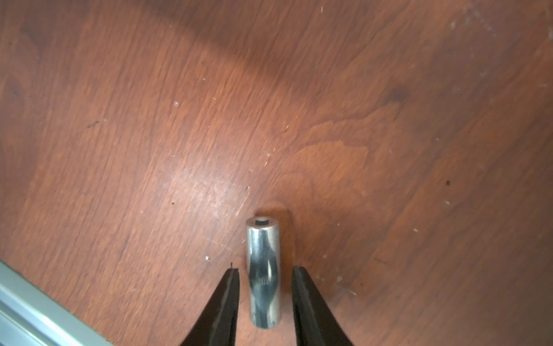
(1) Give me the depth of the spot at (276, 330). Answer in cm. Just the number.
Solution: 11.1
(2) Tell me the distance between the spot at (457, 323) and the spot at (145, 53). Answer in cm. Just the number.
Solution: 21.1
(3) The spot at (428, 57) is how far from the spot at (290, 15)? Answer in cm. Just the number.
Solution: 6.7
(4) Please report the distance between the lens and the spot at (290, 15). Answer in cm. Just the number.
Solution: 9.3
